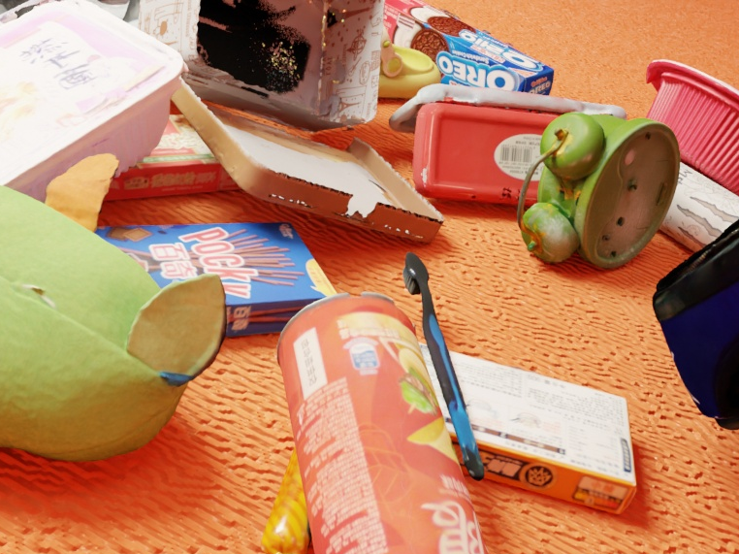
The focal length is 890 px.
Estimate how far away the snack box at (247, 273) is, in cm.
52.0
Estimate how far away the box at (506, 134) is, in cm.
75.9
